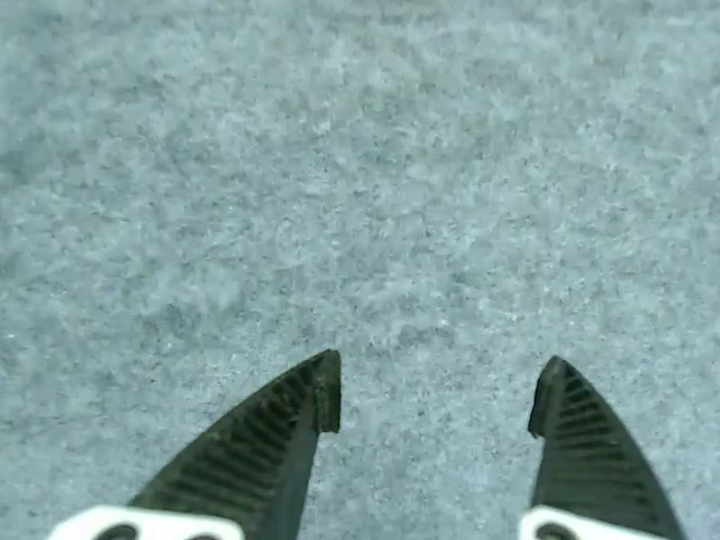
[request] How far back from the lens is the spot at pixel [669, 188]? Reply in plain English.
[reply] From the viewpoint of this photo, the spot at pixel [669, 188] is 15.7 centimetres away.
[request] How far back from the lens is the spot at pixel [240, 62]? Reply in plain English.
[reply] From the viewpoint of this photo, the spot at pixel [240, 62] is 14.5 centimetres away.
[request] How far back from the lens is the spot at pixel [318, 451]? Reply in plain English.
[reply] From the viewpoint of this photo, the spot at pixel [318, 451] is 14.9 centimetres away.
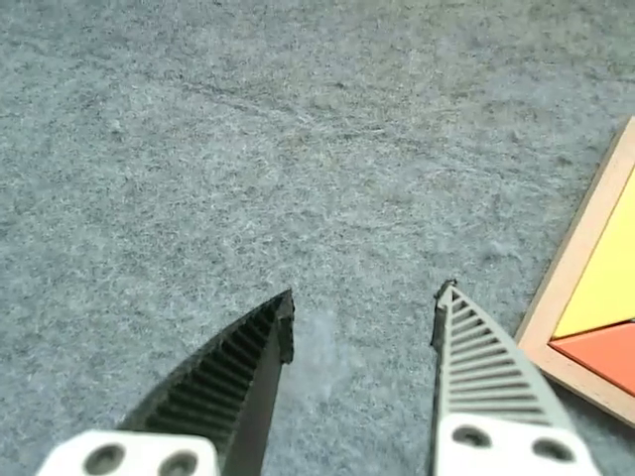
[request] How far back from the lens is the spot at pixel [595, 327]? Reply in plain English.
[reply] From the viewpoint of this photo, the spot at pixel [595, 327] is 17.4 centimetres away.
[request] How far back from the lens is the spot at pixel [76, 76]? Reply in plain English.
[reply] From the viewpoint of this photo, the spot at pixel [76, 76] is 22.4 centimetres away.
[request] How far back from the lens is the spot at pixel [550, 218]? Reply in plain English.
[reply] From the viewpoint of this photo, the spot at pixel [550, 218] is 19.5 centimetres away.
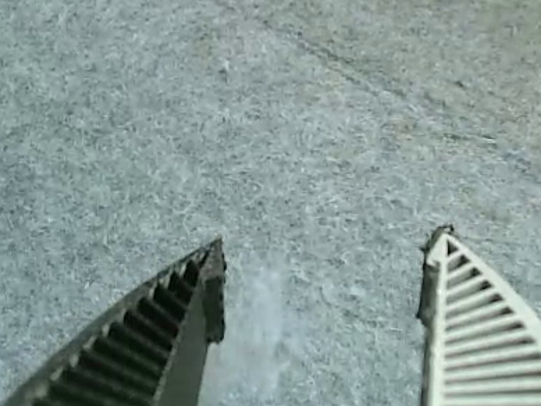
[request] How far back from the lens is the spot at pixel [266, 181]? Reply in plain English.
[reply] From the viewpoint of this photo, the spot at pixel [266, 181] is 27.6 centimetres away.
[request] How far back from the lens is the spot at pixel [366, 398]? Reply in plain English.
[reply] From the viewpoint of this photo, the spot at pixel [366, 398] is 24.9 centimetres away.
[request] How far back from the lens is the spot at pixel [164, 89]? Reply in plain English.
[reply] From the viewpoint of this photo, the spot at pixel [164, 89] is 29.2 centimetres away.
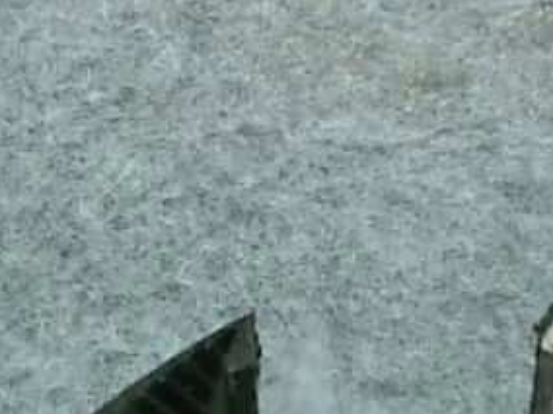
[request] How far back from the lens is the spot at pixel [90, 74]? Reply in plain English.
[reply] From the viewpoint of this photo, the spot at pixel [90, 74] is 19.3 centimetres away.
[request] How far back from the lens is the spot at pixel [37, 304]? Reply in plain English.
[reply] From the viewpoint of this photo, the spot at pixel [37, 304] is 18.3 centimetres away.
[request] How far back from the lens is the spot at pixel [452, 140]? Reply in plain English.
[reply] From the viewpoint of this photo, the spot at pixel [452, 140] is 18.0 centimetres away.
